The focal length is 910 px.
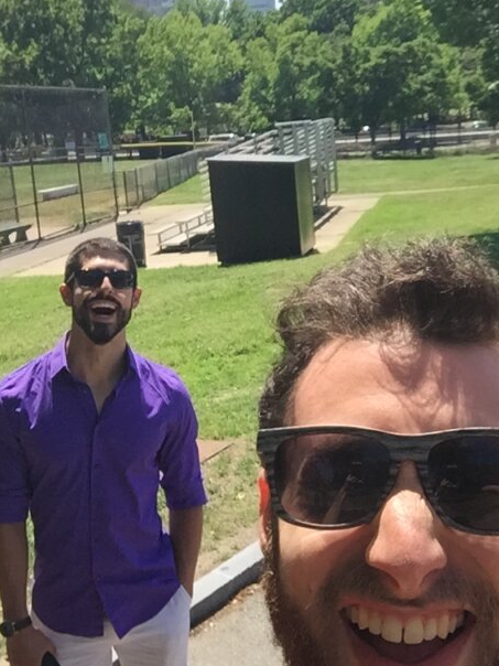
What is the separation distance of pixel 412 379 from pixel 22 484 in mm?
2060

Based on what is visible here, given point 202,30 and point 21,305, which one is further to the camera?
point 202,30

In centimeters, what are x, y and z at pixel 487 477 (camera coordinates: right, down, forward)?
(36, 22, 135)

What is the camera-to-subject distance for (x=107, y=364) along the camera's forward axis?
10.5ft

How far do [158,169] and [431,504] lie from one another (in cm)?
3475

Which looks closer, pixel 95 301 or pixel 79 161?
pixel 95 301

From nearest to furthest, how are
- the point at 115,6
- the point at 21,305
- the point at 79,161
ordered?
the point at 21,305
the point at 79,161
the point at 115,6

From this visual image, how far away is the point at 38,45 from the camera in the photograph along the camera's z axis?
51.2m

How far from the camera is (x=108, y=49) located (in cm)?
5360

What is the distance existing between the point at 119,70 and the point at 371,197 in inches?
1233

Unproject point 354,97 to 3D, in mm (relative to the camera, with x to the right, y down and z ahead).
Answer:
(6670, -14975, 57589)

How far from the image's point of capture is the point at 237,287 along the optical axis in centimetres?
1389

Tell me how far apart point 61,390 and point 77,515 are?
425mm

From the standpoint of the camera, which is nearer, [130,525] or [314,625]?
[314,625]

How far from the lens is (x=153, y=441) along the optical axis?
3.18 metres

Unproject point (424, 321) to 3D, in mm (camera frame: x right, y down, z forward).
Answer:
(287, -19, 1478)

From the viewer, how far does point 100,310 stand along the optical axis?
326cm

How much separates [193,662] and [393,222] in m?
16.7

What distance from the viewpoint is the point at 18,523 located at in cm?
319

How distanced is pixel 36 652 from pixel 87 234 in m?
21.8

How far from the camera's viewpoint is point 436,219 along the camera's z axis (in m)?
19.8

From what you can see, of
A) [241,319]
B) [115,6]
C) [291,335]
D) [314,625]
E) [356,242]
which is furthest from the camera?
[115,6]

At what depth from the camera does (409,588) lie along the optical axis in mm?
1235
